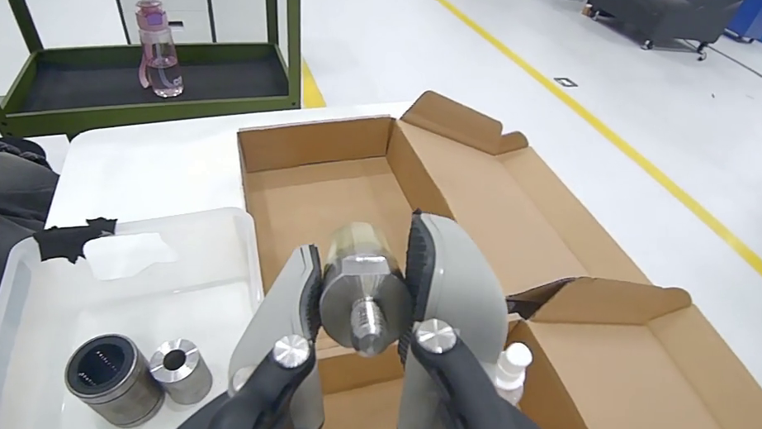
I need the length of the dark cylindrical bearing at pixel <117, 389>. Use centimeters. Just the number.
8.1

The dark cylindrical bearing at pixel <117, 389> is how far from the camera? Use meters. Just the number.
0.286

